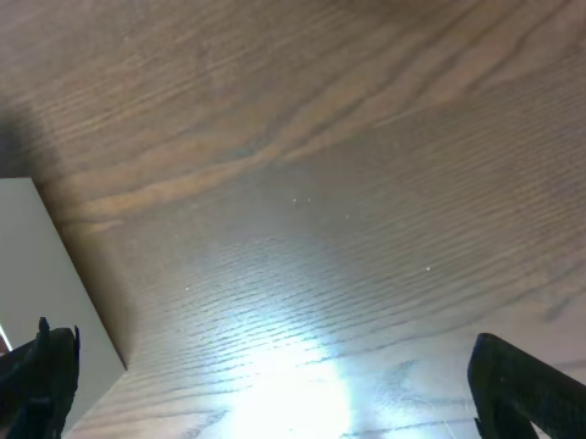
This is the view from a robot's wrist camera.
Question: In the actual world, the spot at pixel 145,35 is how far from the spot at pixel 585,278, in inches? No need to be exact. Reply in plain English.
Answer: Between the spot at pixel 145,35 and the spot at pixel 585,278, the distance is 15 in.

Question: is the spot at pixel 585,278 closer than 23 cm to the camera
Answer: No.

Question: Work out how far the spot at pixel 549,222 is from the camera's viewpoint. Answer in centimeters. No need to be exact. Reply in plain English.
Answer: Along the camera's viewing axis, the spot at pixel 549,222 is 30 cm out.

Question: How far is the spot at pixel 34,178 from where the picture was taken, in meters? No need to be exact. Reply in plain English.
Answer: In this image, the depth of the spot at pixel 34,178 is roughly 0.32 m.

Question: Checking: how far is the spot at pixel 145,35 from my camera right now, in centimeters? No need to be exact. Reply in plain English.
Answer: The camera is separated from the spot at pixel 145,35 by 30 cm.

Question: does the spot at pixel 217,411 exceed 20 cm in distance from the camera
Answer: Yes.

